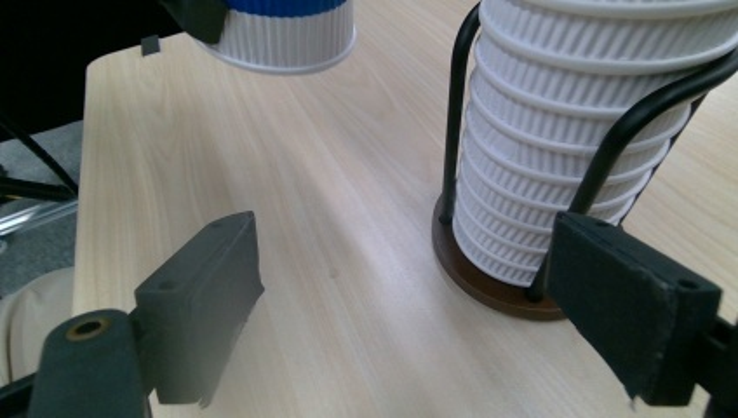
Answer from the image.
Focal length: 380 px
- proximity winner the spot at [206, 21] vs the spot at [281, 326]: spot at [206, 21]
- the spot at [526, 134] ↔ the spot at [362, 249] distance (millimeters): 128
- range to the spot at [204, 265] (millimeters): 71
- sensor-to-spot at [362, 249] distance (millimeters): 233
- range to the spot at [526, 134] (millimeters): 132
